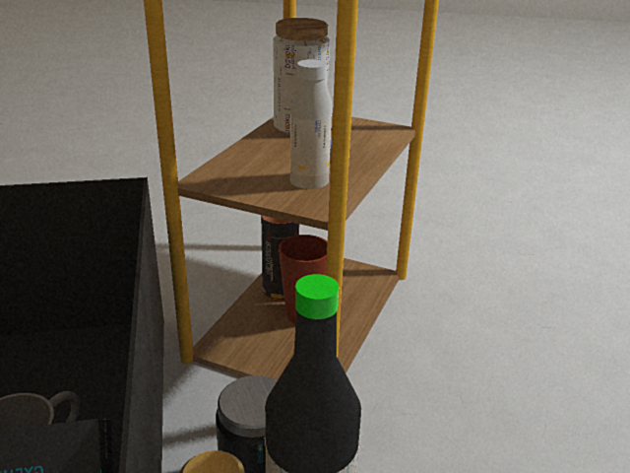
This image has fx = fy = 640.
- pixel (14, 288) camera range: 81.3 cm
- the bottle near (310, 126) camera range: 66.3 cm
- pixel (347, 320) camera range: 88.3 cm
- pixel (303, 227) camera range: 112.8 cm
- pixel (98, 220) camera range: 78.9 cm
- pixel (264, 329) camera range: 86.2 cm
